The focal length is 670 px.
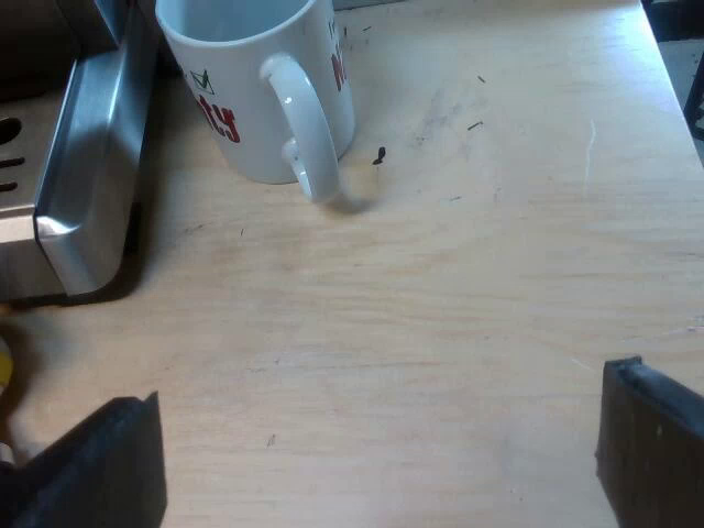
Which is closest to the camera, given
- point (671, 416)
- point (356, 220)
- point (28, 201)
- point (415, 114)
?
point (671, 416)

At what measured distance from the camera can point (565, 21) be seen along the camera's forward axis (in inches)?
16.08

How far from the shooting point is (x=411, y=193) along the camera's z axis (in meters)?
0.356

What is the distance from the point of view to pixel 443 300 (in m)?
0.317

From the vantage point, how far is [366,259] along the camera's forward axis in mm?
337

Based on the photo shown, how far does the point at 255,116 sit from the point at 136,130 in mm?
83

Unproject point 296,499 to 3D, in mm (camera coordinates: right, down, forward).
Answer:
(-27, 92, 276)

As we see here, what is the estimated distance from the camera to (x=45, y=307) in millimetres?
351

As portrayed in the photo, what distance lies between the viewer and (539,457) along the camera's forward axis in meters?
0.271

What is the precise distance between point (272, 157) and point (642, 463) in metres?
0.289

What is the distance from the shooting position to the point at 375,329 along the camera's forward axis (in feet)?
1.031

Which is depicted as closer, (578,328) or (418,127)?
(578,328)

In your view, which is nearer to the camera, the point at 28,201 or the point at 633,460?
the point at 633,460

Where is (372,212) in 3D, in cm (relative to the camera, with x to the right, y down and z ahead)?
(0.5, -3.3, 35.2)

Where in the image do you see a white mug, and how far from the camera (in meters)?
(259, 88), 0.309 meters

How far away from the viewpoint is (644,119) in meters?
0.358

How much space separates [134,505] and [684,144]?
33.3cm

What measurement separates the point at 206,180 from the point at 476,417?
0.668ft
